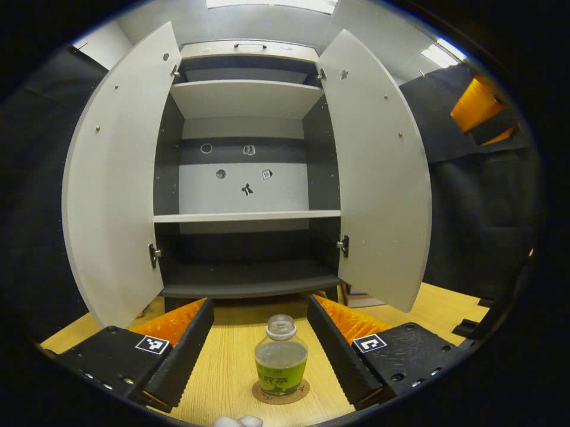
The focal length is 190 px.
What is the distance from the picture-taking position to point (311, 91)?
18.90 inches

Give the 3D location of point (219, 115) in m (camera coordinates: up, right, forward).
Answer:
(0.425, -0.234, 0.597)

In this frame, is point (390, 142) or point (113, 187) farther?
point (390, 142)

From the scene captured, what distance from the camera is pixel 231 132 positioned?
62.7 cm

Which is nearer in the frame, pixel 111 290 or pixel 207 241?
pixel 111 290

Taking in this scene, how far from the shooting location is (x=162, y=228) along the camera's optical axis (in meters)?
0.400

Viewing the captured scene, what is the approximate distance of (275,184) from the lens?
2.244ft

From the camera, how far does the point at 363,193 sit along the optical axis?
0.381 metres

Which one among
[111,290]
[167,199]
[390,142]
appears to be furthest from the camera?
[167,199]

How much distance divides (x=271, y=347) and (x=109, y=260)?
9.84 inches

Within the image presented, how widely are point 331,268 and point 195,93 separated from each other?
2.359ft

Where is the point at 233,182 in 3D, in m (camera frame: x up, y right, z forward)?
(0.125, -0.181, 0.640)

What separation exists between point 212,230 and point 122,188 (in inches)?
15.61

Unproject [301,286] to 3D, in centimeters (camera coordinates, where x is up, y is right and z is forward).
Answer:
(-19.9, 4.3, 42.5)

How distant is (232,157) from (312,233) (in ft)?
1.361

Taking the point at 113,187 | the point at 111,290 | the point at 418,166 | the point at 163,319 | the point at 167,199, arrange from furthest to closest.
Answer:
the point at 167,199 > the point at 418,166 > the point at 113,187 > the point at 111,290 > the point at 163,319

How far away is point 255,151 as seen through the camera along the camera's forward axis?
654 mm

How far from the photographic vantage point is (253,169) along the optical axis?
0.656 metres

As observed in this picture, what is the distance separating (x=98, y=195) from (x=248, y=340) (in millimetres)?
469

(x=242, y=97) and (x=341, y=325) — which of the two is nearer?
(x=341, y=325)

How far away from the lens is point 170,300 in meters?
0.362

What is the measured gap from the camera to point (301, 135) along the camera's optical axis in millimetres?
707

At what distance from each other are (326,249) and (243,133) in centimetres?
54.6
